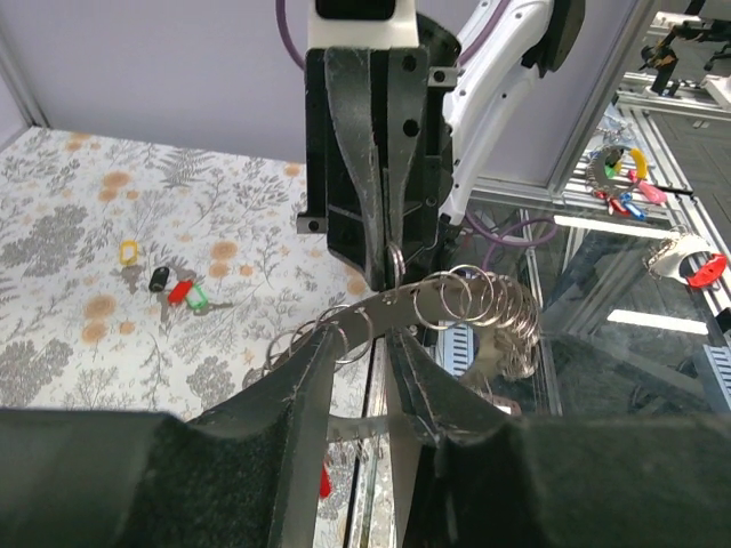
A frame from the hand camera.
The keys @ (178,290) — depth? A rough figure will do.
61 cm
please estimate depth for the strip @ (476,305)
A rough figure will do.
17 cm
At what distance from the camera does the surface at (382,465) appear? A rough figure will do.
49 cm
Taking 30 cm as the threshold, is the surface at (218,180) beyond it from the camera?
yes
what is distance of the surface at (541,107) to the camera
A rough figure will do.
74 cm
Which of the surface at (439,97) or the surface at (183,284) is the shorter distance from the camera?
the surface at (439,97)
Estimate the distance that separates the strip @ (476,305) and the keys @ (178,290). A rough figure will do.
54 cm
Looking at this photo, what's the depth of the surface at (597,352)? A rough figure will do.
61 cm
